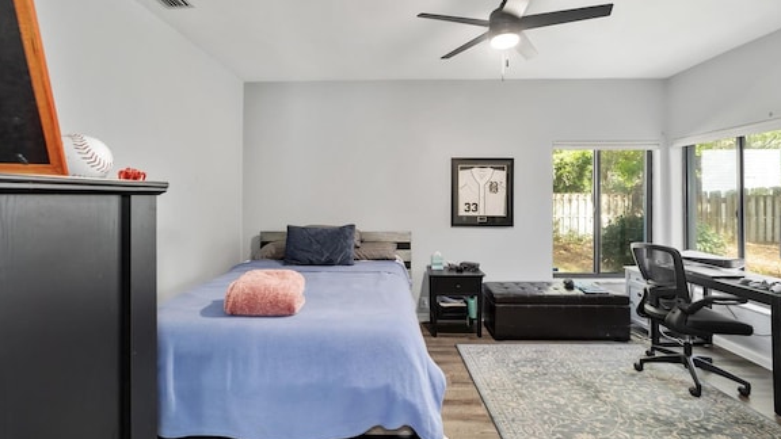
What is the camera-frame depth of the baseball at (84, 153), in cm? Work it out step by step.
Edges: (65, 156), (113, 156)
Real size across the line of sight ~ 14.7 cm
Size in pixels = 113 - 65 = 48 px
Focal length ~ 390 px
Depth = focal length * real size / size in pixels = 390 * 14.7 / 48 = 119.4 cm
